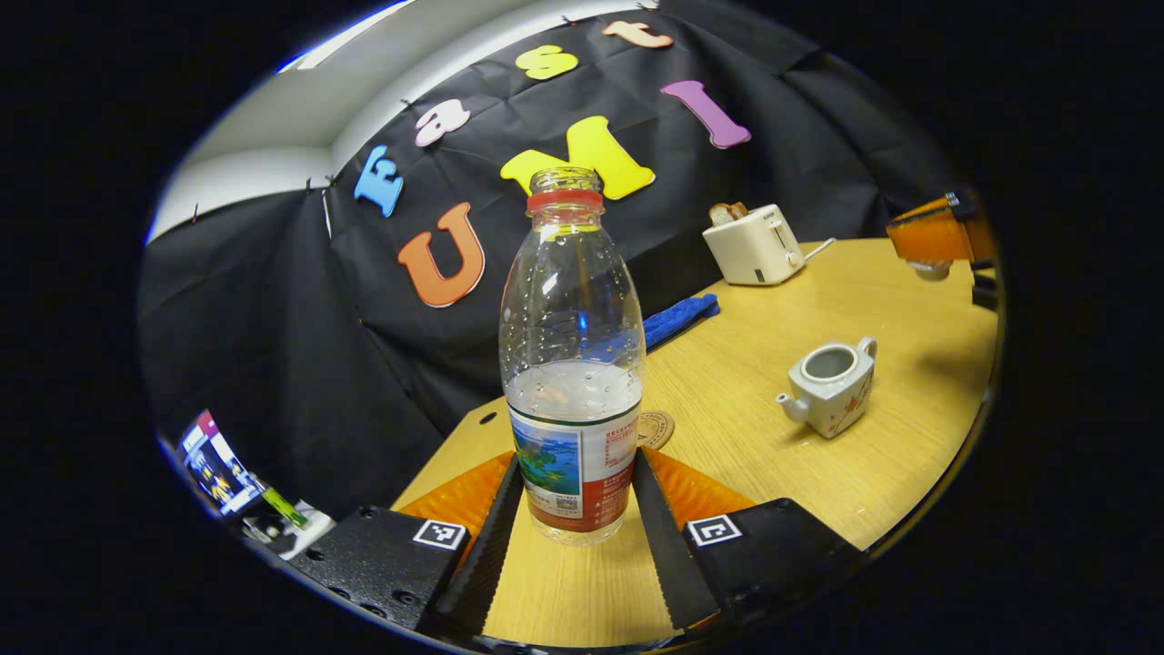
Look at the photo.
A gripper closing on the bottle needs an opening of about 5.8 cm.
In camera coordinates, the bottle has a depth of 10.5 cm.
